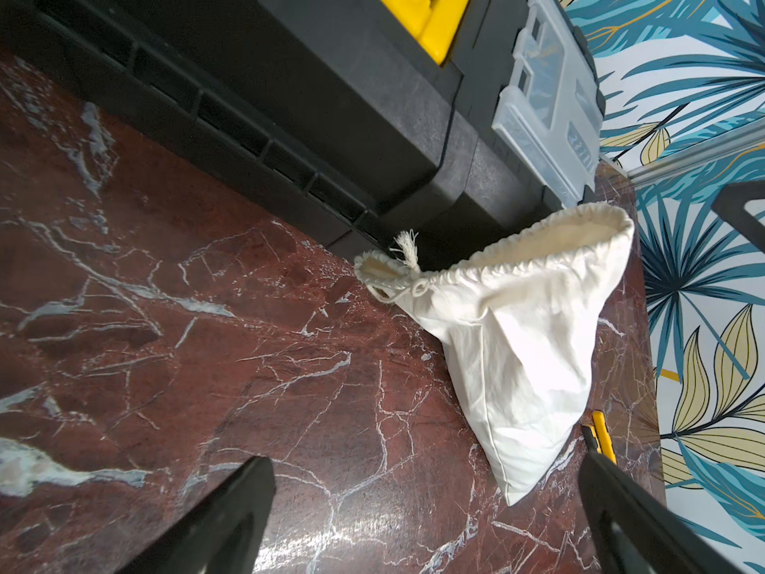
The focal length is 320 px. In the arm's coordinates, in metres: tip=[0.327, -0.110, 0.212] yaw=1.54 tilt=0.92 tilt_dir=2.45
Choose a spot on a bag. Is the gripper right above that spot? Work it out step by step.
Bag: pixel (504, 348)
Spot straight below the gripper: (264, 402)
Error right in the picture ≈ 0.123 m
Error up in the picture ≈ 0.037 m
Picture right, in the arm's axes = (cos(yaw), sin(yaw)) = (cos(1.54), sin(1.54)) = (0.031, 1.000)
Picture up, in the arm's axes = (-sin(yaw), cos(yaw)) = (-1.000, 0.031)
Move = error right × picture right + error up × picture up = 0.123 × (0.031, 1.000) + 0.037 × (-1.000, 0.031) = (-0.033, 0.124) m
New position = tip + move = (0.327, -0.110) + (-0.033, 0.124) = (0.294, 0.014) m
Length of the move = √((-0.033)² + 0.124²) = 0.128 m
Lined up (within 0.02 m)? 0.128 ≥ 0.02, so no
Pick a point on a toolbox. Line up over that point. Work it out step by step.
Toolbox: pixel (315, 99)
Spot straight below the gripper: (264, 402)
Error right in the picture ≈ -0.026 m (as if seen from straight overhead; perspective puts the point's pixel right of the landing spot)
Error up in the picture ≈ 0.134 m
Picture right, in the arm's axes = (cos(yaw), sin(yaw)) = (cos(1.54), sin(1.54)) = (0.031, 1.000)
Picture up, in the arm's axes = (-sin(yaw), cos(yaw)) = (-1.000, 0.031)
Move = error right × picture right + error up × picture up = -0.026 × (0.031, 1.000) + 0.134 × (-1.000, 0.031) = (-0.135, -0.022) m
New position = tip + move = (0.327, -0.110) + (-0.135, -0.022) = (0.192, -0.132) m
Length of the move = √((-0.135)² + (-0.022)²) = 0.137 m
Lined up before the move (within 0.02 m)? 0.137 ≥ 0.02, so no
